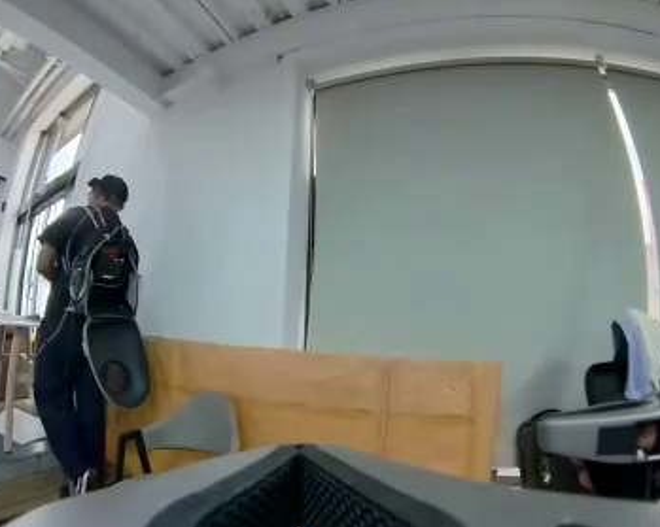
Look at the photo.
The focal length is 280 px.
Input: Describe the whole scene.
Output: A person wearing a cap and a backpack stands on the left near a window, facing away. A low wooden panel runs along the white wall, with a grey chair in front of it and a large grey-green blind covering much of the wall behind. More seating and a dark bag are on the right, and a grey surface with a black mesh part fills the bottom edge.
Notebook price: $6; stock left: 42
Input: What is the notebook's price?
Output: $6
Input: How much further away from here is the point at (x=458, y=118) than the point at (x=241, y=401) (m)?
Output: Approx. 0.26 m.
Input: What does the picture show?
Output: A person in dark clothes and a cap stands with their back to the camera in a white-walled room, wearing a backpack.
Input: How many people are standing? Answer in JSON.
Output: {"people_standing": 1}
